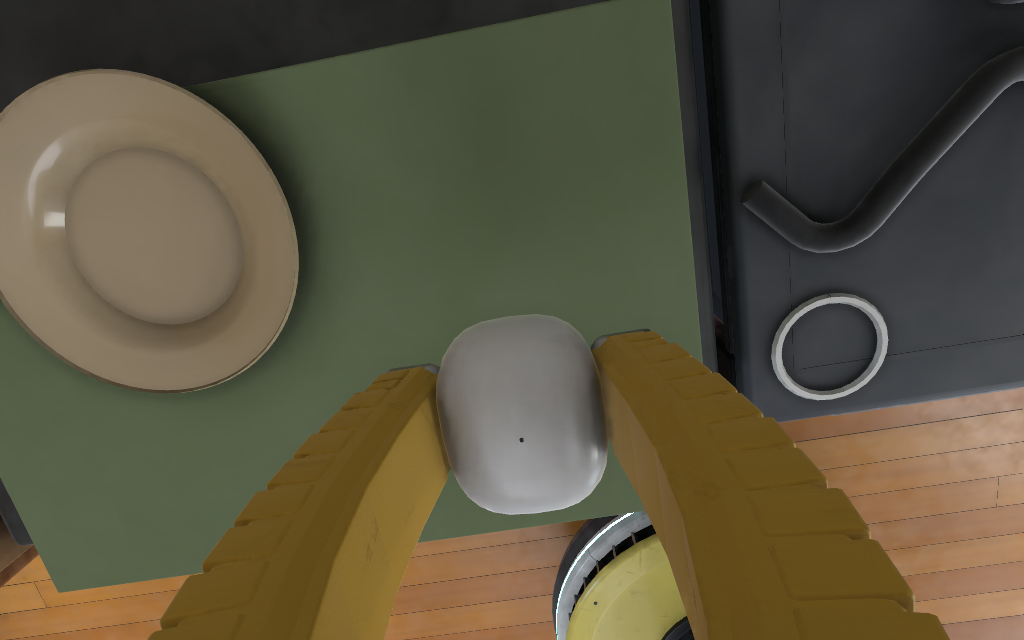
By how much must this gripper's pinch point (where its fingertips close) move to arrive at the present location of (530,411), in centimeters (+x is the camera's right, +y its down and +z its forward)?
(0.1, 0.0, -2.3)

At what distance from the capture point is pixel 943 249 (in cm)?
32.9

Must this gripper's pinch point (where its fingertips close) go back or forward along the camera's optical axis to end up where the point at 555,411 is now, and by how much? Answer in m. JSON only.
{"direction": "back", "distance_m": 0.023}

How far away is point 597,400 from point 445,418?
0.039 meters

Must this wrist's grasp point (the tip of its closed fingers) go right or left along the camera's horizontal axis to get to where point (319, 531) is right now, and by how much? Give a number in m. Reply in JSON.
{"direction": "left", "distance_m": 0.036}

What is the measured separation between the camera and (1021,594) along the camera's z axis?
3.605 feet

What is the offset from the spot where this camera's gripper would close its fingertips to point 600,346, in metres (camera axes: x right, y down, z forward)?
(0.021, -0.016, -0.008)

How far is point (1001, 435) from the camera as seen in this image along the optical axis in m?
1.001

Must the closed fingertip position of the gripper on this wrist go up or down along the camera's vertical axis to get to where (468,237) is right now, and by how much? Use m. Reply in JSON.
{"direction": "up", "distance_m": 0.055}

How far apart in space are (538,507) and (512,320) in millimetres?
51

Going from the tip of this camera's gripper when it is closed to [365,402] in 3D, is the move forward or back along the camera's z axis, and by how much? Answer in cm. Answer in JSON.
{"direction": "back", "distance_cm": 2.2}

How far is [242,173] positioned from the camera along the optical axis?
206 mm

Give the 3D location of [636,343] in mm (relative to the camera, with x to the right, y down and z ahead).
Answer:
(32, 6, 150)

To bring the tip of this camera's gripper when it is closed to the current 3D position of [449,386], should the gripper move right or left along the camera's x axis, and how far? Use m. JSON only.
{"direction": "left", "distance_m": 0.019}

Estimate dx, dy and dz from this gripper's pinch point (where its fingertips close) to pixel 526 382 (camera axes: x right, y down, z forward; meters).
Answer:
(0.000, -0.007, -0.024)

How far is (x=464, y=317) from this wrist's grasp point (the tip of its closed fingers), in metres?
0.077

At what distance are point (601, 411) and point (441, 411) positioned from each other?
0.041 metres

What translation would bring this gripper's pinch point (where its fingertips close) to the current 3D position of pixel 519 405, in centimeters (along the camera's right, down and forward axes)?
(-0.1, -0.2, -2.3)

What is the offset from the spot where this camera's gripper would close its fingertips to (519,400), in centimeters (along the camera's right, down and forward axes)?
(-0.1, -0.3, -2.3)

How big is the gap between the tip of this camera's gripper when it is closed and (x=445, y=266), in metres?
0.083
